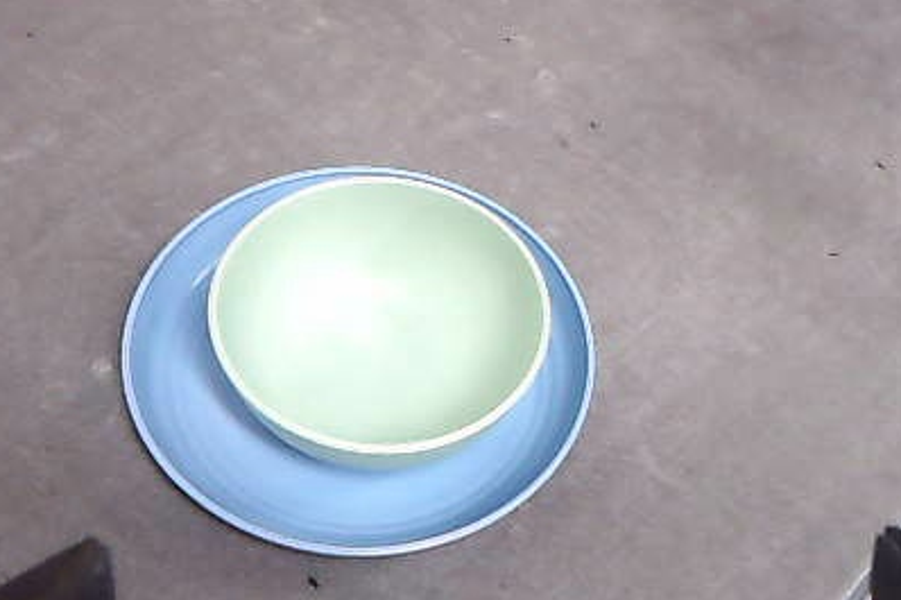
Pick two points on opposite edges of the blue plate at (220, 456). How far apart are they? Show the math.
Physical span ≈ 20.1 cm
Edges: (123, 361), (594, 361)
Apparent span = 594 - 123 = 471 px
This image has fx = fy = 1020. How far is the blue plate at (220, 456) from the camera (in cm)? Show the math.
Depth = focal length × physical span / apparent span = 1020 × 20.1 / 471 = 43.5 cm
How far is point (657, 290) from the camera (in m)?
0.507
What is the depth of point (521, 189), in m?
0.537
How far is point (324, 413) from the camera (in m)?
0.443
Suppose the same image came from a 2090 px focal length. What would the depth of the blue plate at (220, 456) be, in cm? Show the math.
Depth = focal length × physical span / apparent span = 2090 × 20.1 / 471 = 89.2 cm
